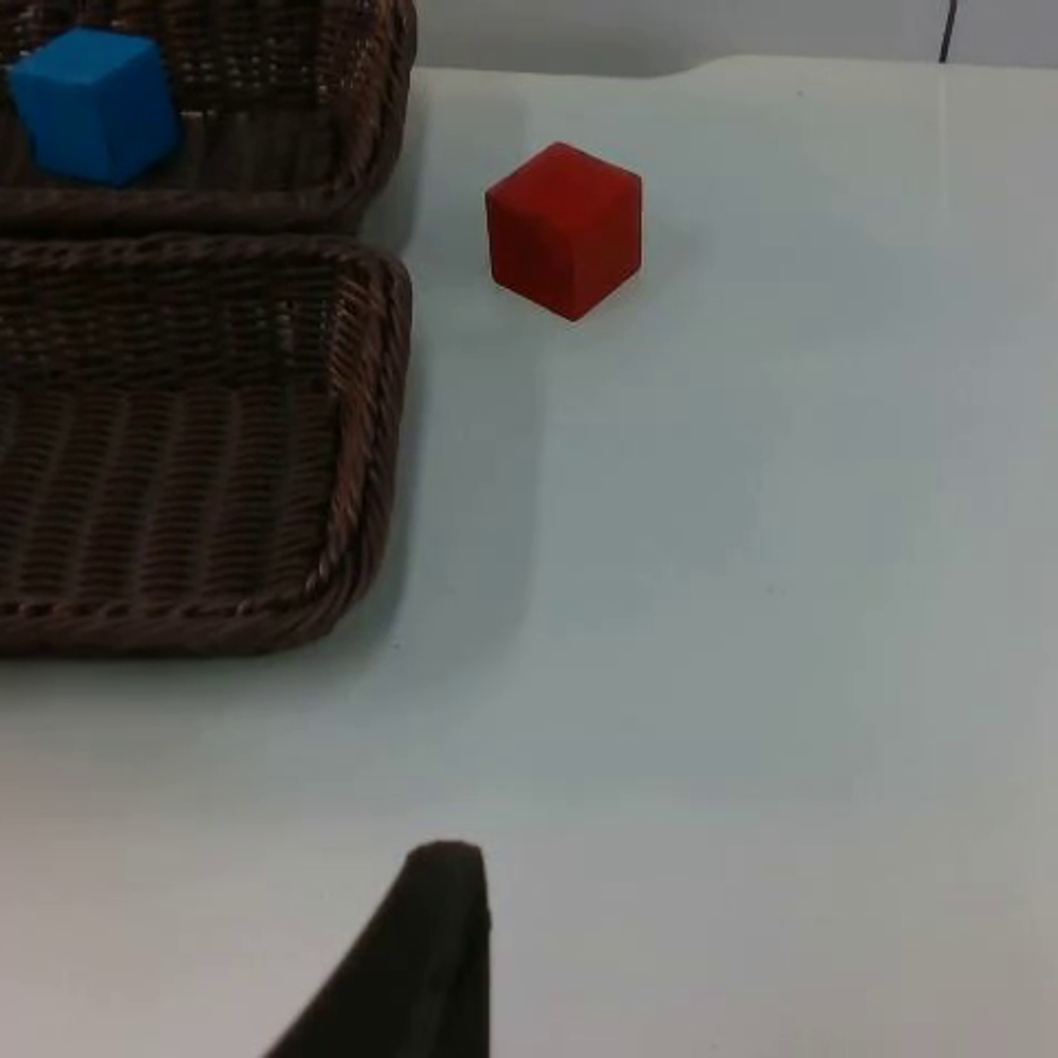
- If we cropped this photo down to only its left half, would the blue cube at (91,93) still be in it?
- Yes
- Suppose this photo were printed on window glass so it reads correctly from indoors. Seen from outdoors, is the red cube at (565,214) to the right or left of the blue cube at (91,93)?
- Left
